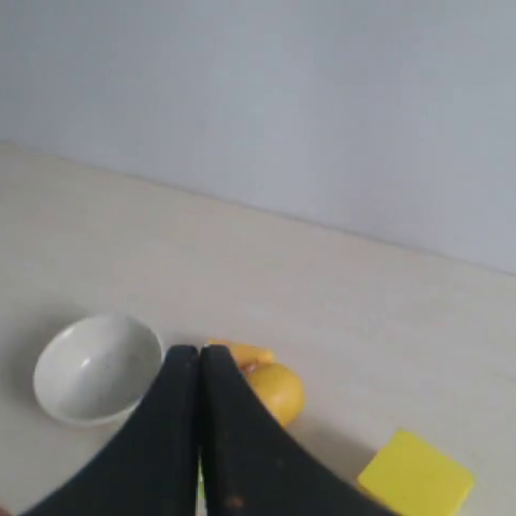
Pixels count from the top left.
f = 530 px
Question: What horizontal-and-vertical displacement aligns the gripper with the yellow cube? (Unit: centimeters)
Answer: 15.7 to the right and 22.6 down

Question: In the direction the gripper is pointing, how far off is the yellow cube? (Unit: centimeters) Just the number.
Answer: 20.1

